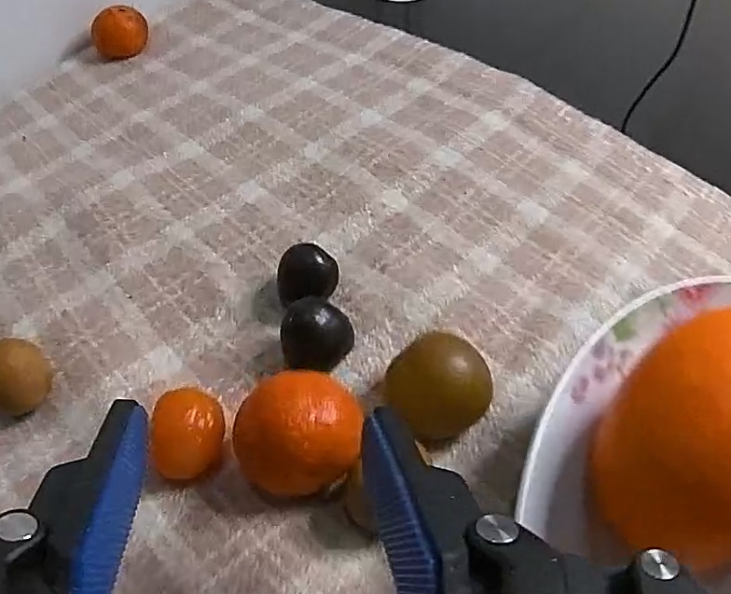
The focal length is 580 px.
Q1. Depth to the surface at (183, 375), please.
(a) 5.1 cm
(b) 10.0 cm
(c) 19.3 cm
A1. (c) 19.3 cm

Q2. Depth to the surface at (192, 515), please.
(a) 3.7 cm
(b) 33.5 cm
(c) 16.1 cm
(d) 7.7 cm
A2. (c) 16.1 cm

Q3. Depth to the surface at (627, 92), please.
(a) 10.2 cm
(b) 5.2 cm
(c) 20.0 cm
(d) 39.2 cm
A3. (d) 39.2 cm

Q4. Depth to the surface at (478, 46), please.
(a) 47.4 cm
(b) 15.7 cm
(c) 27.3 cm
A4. (a) 47.4 cm

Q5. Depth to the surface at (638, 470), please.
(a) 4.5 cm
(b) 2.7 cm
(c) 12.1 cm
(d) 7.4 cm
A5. (c) 12.1 cm

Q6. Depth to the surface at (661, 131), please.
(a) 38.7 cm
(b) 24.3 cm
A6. (a) 38.7 cm

